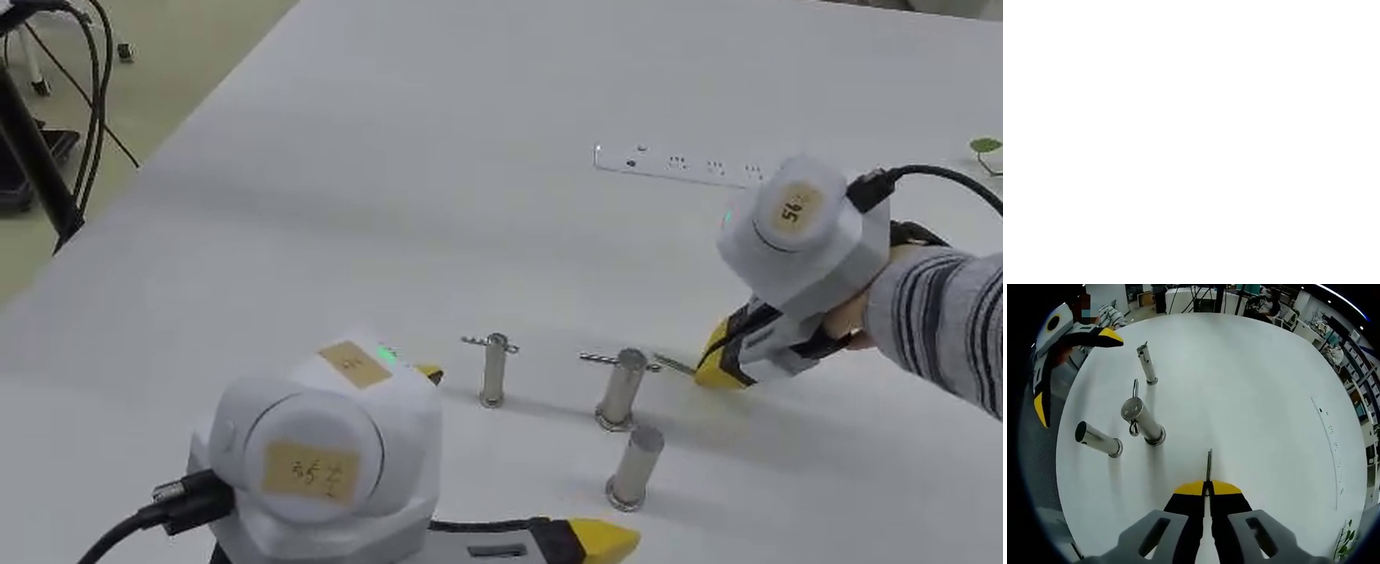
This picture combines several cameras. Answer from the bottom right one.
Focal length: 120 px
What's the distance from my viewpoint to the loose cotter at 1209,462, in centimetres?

Roughly 13.4 cm.

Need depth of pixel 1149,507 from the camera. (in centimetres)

Roughly 10.9 cm.

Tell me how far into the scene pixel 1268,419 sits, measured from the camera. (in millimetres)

Roughly 162 mm.

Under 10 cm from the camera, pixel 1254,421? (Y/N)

N.

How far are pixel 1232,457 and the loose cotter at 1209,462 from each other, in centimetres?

Roughly 2.8 cm.

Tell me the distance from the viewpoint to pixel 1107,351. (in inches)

Roughly 8.5 in.

